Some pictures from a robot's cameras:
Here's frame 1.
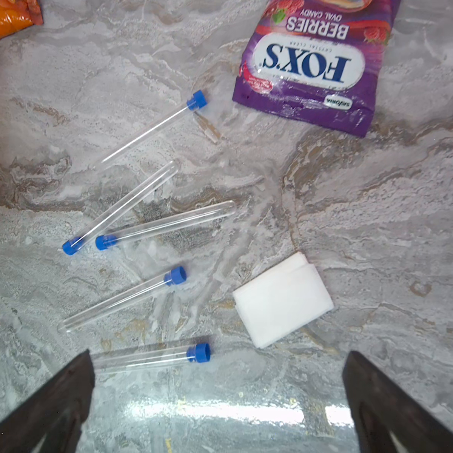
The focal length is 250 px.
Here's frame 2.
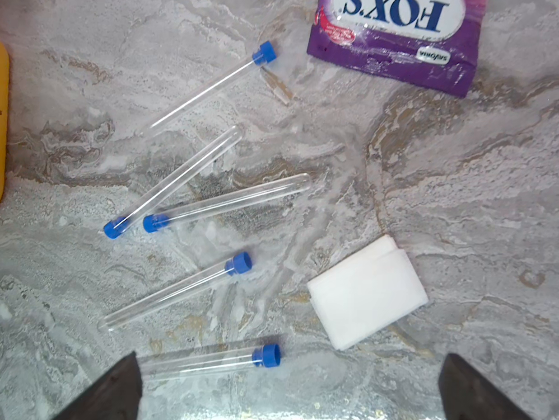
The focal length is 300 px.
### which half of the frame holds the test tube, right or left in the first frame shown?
left

